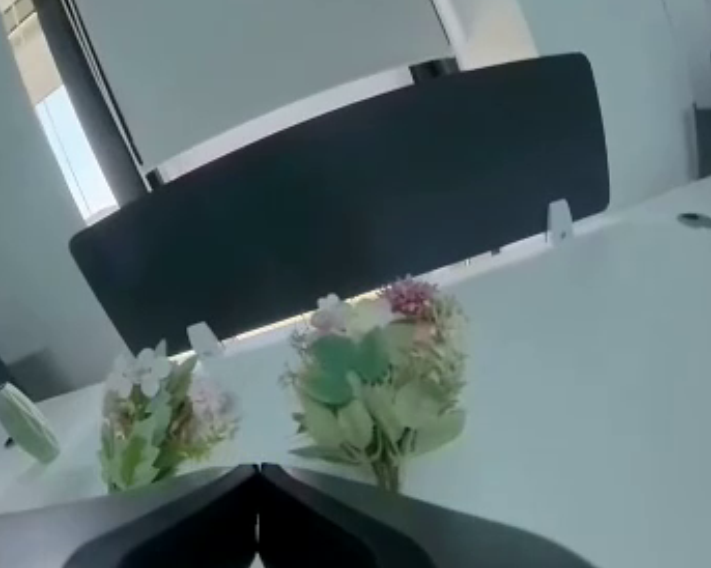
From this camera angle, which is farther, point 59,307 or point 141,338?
point 59,307

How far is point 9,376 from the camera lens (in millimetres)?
375

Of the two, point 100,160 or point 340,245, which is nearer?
point 340,245

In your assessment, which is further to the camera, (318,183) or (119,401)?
(318,183)

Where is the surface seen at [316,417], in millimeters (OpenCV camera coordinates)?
(-23, 87, 193)

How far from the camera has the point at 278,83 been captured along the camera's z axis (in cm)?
53.7

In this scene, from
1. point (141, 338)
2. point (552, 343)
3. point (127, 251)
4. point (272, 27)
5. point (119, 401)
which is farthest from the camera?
point (272, 27)

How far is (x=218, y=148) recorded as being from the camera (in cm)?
57.9

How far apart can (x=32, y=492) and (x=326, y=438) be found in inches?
15.74

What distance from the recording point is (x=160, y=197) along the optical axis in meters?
0.34

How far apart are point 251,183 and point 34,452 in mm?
475

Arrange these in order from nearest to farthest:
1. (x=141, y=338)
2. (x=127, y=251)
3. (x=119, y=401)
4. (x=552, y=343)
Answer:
(x=119, y=401) → (x=552, y=343) → (x=127, y=251) → (x=141, y=338)

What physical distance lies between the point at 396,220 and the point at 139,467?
386 mm

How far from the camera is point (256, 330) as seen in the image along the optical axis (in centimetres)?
42.4

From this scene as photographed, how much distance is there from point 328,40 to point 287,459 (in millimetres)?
679

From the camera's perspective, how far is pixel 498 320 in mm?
341

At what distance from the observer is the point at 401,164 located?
37.8cm

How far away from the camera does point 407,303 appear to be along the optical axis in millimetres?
233

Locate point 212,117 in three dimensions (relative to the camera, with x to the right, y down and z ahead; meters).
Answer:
(-0.257, -0.330, 0.527)

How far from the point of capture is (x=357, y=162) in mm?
368

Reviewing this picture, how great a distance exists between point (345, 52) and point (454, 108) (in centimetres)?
31.9

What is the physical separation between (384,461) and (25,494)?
0.45 m

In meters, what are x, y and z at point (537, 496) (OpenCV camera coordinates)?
(0.123, 0.128, 0.171)
